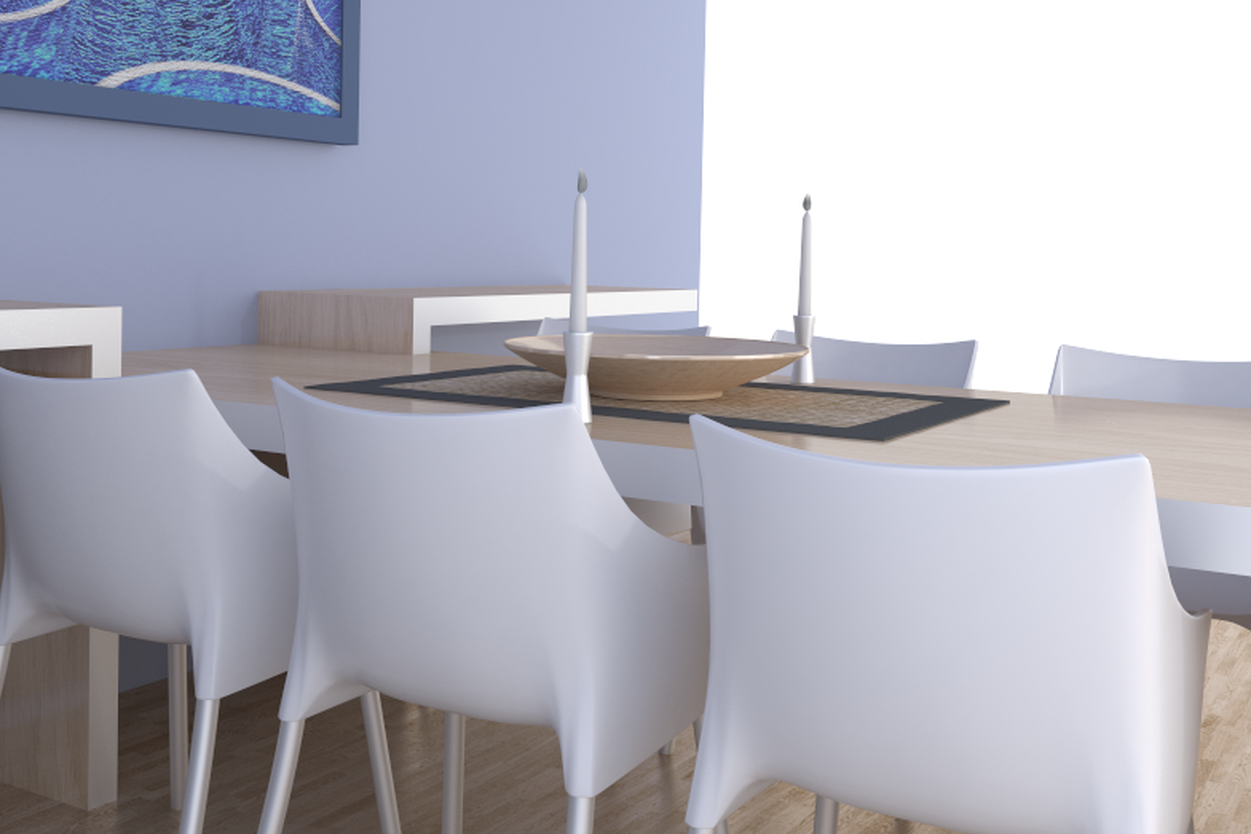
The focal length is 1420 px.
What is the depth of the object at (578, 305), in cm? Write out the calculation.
Edge pixels: (581, 171), (581, 419)
Actual span ~ 33.6 cm
Span in pixels = 419 - 171 = 248 px
Depth = focal length * actual span / span in pixels = 1420 * 33.6 / 248 = 192.4 cm
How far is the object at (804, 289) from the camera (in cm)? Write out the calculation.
Edge pixels: (803, 200), (803, 383)
Actual span ~ 33.3 cm
Span in pixels = 383 - 200 = 183 px
Depth = focal length * actual span / span in pixels = 1420 * 33.3 / 183 = 258.4 cm
